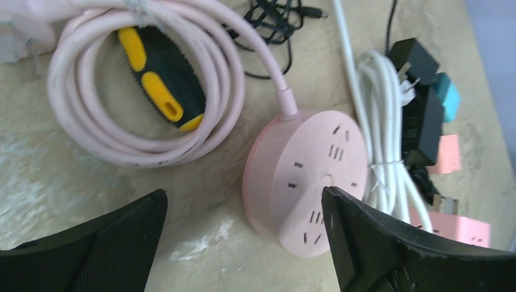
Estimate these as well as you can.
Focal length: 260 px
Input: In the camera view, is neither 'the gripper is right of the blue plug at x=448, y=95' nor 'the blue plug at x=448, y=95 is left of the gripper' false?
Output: no
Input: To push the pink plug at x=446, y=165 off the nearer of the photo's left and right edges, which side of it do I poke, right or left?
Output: left
